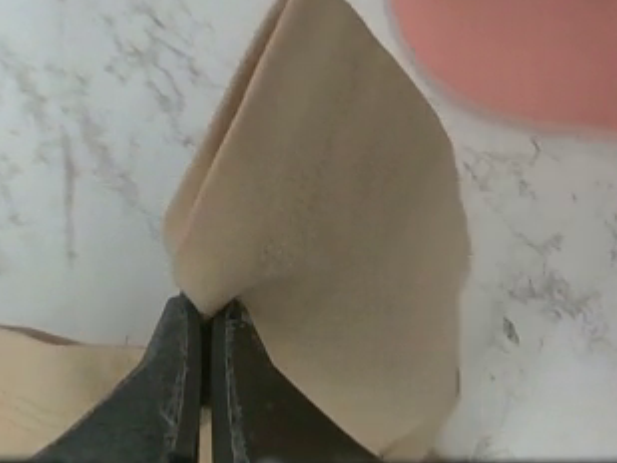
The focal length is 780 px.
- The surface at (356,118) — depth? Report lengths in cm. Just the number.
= 17.3
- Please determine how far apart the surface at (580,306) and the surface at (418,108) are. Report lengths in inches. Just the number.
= 9.8
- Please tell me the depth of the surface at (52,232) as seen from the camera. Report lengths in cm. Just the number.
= 46.0
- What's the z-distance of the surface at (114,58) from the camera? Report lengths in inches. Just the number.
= 18.9
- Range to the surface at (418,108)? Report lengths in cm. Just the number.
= 18.2
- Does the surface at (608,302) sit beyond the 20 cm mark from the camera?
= yes
